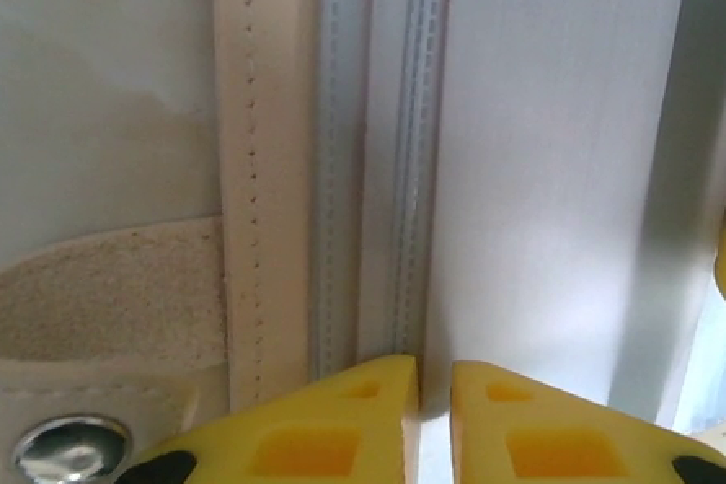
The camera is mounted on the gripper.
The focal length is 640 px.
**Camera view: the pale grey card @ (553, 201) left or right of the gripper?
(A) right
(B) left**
A

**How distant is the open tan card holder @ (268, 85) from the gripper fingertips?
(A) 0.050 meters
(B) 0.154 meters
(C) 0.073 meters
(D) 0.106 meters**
A

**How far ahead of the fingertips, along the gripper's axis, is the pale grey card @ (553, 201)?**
0.011 meters

